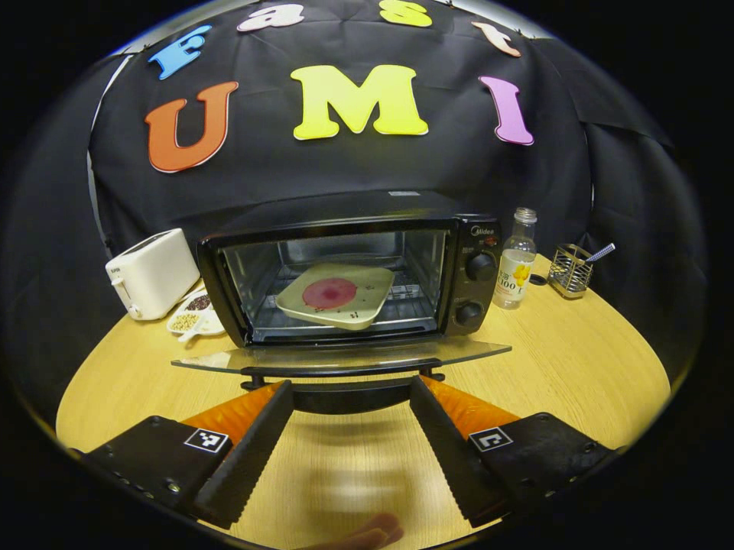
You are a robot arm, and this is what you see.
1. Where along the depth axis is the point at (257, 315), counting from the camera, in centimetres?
roughly 30.9 centimetres
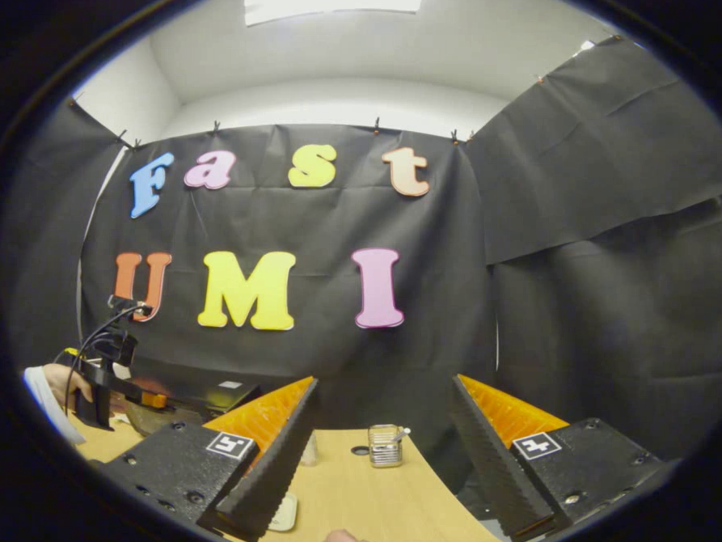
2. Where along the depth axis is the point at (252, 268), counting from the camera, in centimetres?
roughly 87.7 centimetres
